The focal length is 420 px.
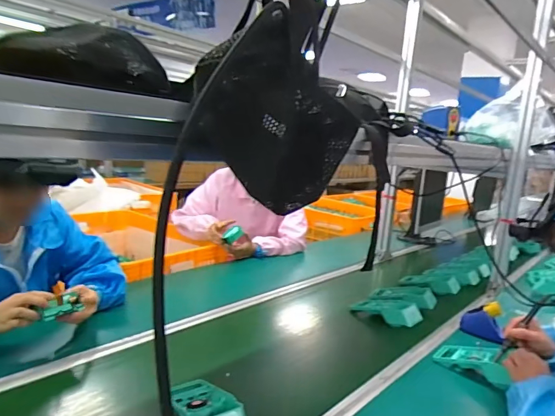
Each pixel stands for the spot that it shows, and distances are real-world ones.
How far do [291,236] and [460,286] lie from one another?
642 mm

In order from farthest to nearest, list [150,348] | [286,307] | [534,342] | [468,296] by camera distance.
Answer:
[286,307]
[468,296]
[150,348]
[534,342]

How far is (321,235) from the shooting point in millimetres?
2367

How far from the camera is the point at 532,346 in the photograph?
0.847 metres

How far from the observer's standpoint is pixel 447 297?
1302 mm

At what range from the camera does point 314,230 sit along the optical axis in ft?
7.778

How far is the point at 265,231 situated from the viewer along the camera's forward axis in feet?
5.636

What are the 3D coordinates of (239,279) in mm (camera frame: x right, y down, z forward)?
(-137, 260, 1544)

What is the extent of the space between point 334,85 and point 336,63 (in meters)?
0.681

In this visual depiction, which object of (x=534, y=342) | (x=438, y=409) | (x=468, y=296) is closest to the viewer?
(x=438, y=409)

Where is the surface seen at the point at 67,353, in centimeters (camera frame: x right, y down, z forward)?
(-45.8, 32.1, 95.6)

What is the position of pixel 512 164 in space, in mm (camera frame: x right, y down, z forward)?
(763, -142, 1306)

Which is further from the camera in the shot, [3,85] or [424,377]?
[424,377]

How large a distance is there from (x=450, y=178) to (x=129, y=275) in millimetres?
1493

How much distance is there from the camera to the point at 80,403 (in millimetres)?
745

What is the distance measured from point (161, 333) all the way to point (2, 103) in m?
0.249

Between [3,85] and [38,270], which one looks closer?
[3,85]

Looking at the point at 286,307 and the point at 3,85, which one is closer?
the point at 3,85

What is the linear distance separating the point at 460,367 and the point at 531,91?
89.5 centimetres

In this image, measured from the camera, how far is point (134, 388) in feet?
3.144

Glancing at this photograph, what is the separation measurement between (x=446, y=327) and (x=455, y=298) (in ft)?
0.812

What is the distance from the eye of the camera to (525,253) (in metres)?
1.819

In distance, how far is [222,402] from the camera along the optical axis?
698mm
